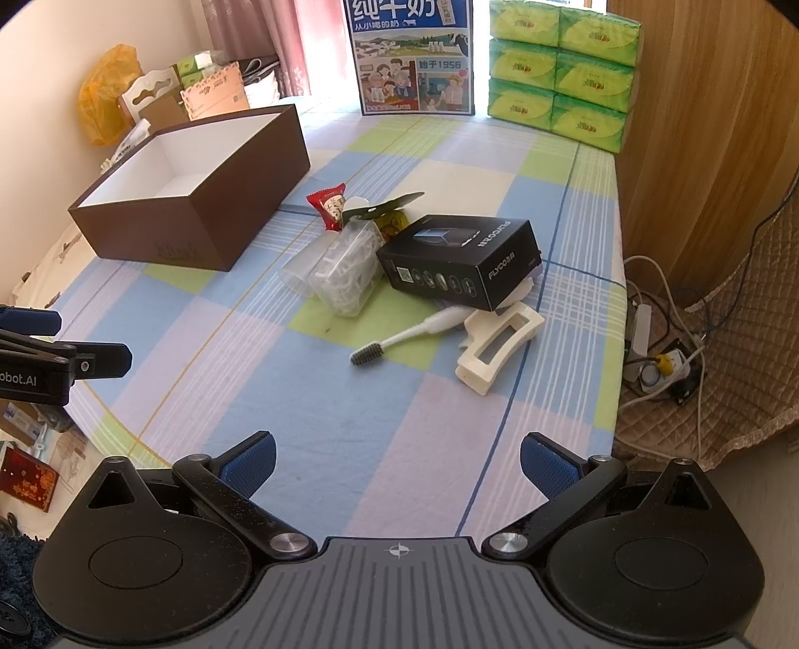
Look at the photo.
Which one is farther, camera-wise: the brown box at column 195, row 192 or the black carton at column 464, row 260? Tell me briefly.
The more distant is the brown box.
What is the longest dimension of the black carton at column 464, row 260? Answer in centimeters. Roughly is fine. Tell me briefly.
around 14 cm
